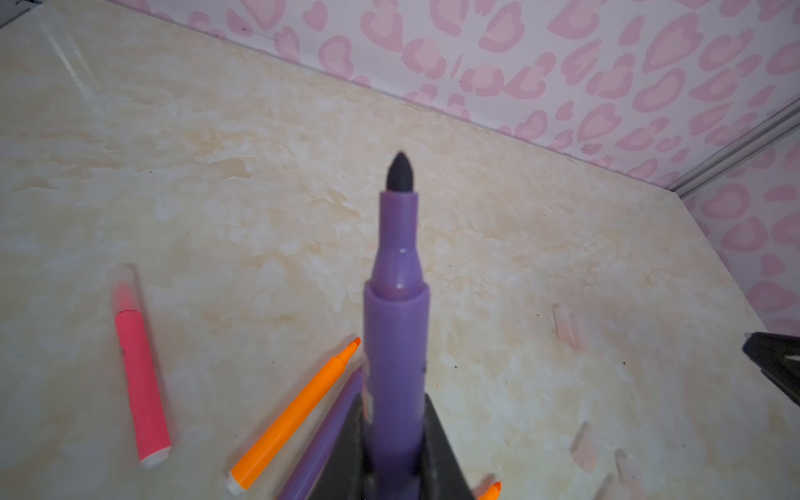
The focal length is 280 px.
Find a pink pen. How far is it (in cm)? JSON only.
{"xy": [154, 445], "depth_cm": 17.2}
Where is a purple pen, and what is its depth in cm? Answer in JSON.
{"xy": [396, 288], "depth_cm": 5.7}
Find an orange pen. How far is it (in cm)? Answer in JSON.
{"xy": [256, 459], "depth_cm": 18.3}
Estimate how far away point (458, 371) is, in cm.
26.8
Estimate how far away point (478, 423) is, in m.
0.25
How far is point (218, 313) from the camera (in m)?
0.23
